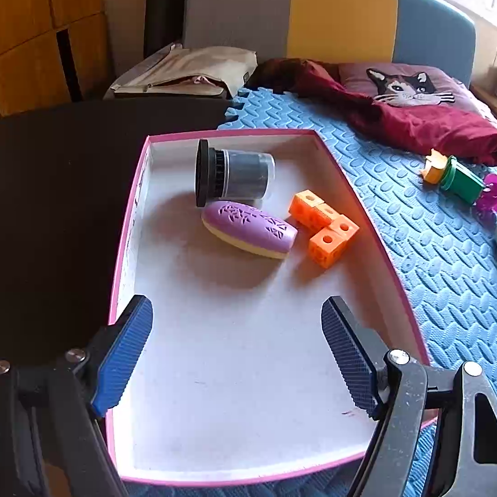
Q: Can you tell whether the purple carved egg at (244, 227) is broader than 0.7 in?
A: yes
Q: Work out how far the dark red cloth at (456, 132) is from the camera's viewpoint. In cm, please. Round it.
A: The depth is 32 cm.
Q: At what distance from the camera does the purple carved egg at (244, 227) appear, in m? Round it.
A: Looks like 0.20 m.
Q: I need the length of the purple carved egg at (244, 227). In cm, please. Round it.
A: About 7 cm, I think.
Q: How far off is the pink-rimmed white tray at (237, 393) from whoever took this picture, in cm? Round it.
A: Around 15 cm.
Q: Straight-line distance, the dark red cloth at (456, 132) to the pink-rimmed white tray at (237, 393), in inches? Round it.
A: roughly 18 in
